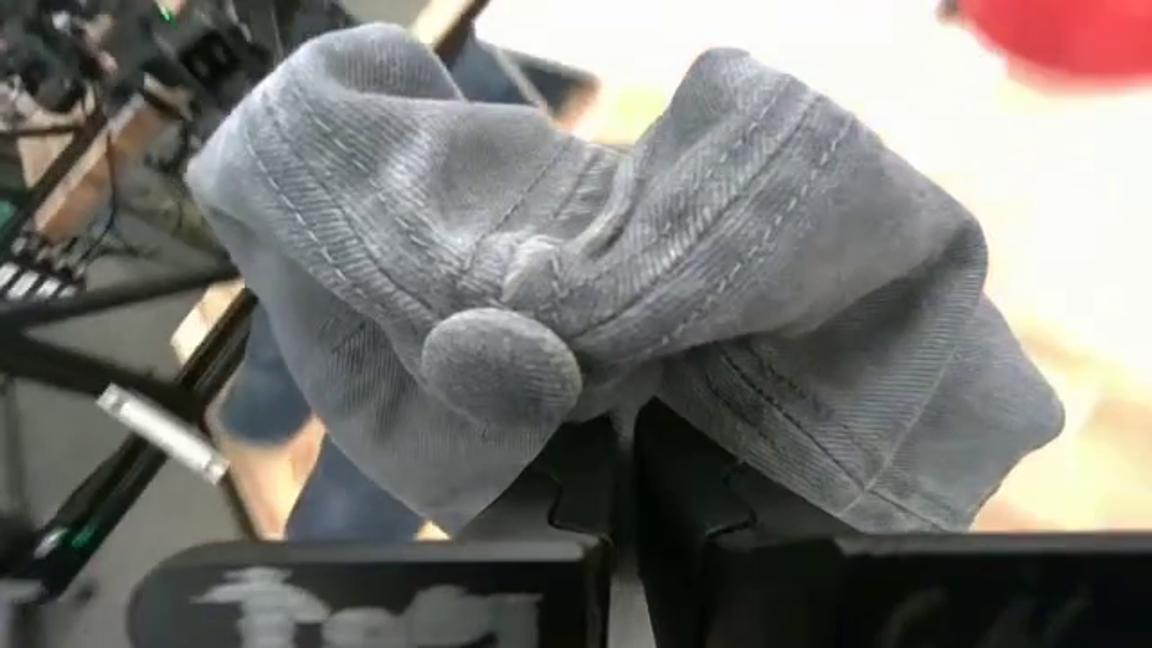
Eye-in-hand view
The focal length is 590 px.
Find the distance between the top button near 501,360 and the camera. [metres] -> 0.080m
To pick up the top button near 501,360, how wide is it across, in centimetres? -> 2.3cm
